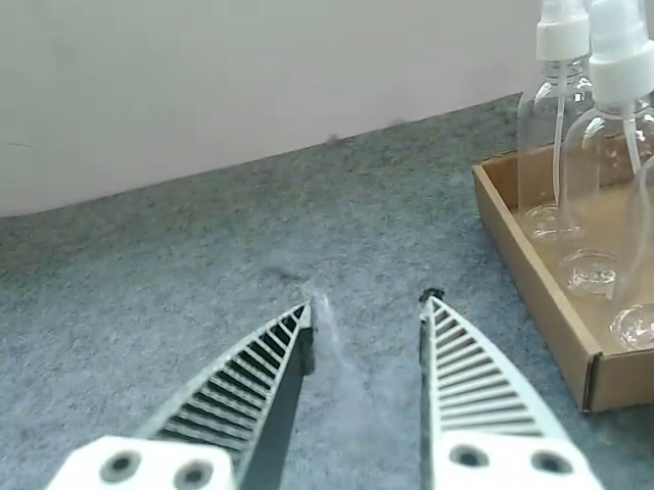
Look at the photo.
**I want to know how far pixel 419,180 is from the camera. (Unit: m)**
~0.368 metres

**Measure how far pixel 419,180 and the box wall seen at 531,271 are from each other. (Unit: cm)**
~16.4 centimetres

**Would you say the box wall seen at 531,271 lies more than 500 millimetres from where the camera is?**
No

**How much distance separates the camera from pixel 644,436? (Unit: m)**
~0.187 metres

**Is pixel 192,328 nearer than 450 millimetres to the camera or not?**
Yes

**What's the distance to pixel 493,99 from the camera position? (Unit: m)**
~0.435 metres

